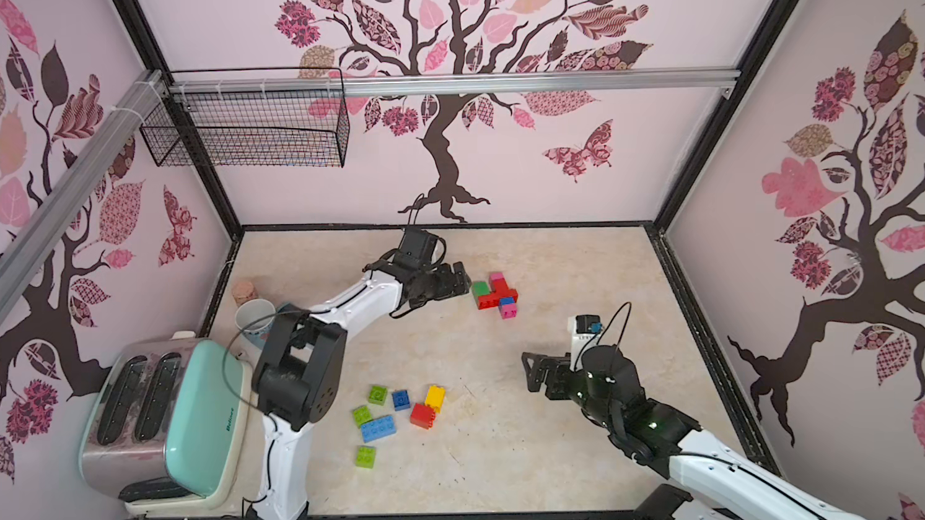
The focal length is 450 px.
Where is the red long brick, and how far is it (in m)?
(485, 301), 1.056 m
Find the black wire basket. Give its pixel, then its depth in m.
(189, 129), 1.000 m
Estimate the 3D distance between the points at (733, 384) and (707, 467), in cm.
58.0
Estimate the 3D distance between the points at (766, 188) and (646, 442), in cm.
64.2
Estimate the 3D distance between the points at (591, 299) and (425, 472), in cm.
56.0
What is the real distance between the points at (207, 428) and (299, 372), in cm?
26.9
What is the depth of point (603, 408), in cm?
64.8
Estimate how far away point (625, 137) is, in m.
1.10
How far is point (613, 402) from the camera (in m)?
0.61
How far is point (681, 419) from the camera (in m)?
0.59
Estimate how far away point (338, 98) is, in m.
0.92
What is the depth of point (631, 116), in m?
1.05
